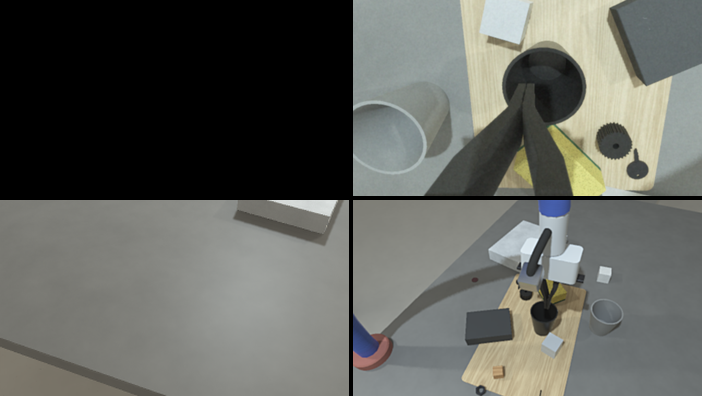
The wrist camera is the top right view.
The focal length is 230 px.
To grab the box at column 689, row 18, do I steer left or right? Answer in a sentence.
In the photo, the box at column 689, row 18 is found to the right of the gripper.
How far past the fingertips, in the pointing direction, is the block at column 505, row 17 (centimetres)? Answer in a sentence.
Measured along the approach axis, the fingertips are short of the block at column 505, row 17 by 8.2 cm.
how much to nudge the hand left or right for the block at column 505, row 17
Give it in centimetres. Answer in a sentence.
Lining my fingers up with the block at column 505, row 17 takes a sideways move of 2.5 cm to the left.
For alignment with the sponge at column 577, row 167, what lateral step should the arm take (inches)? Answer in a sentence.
The left/right displacement of the sponge at column 577, row 167 relative to the tool tip is 1.8 in to the right.
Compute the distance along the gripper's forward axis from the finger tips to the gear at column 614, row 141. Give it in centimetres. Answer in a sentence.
Only counting the approach direction, the gear at column 614, row 141 is forward of the fingertip plane by 9.2 cm.
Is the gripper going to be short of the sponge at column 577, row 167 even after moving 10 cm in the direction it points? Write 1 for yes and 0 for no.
0
